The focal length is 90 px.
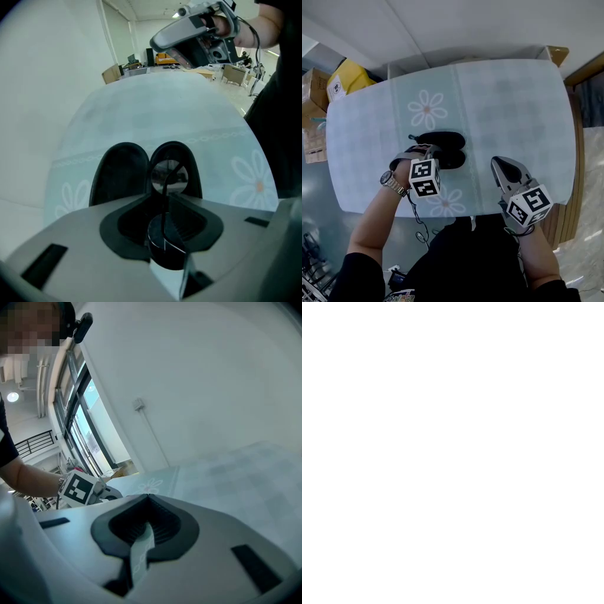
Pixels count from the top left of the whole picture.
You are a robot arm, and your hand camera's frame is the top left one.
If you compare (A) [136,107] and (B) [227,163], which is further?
(A) [136,107]

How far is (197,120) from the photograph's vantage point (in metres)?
0.182

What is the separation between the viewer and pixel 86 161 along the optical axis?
0.181 metres

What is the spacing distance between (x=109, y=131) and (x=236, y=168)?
0.928 feet

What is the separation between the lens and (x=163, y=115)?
20.4 centimetres

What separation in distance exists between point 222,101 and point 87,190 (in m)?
0.422

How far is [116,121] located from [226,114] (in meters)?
0.296

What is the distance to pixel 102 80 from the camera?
85.0cm

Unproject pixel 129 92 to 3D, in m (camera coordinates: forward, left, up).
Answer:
(0.294, 0.083, 0.214)

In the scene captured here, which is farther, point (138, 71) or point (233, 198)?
point (138, 71)

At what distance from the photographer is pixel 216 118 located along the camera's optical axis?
177 millimetres

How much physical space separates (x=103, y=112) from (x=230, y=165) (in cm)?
35.7

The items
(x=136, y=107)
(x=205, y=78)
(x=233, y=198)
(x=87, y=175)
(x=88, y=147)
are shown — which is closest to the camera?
(x=233, y=198)

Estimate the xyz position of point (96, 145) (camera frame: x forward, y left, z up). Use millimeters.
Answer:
(198, 130, 13)

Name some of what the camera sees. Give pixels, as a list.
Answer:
- dark glasses [169,176]

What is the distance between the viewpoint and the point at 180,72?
0.346 meters

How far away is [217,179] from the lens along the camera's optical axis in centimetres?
11.9

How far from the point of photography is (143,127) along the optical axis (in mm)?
195
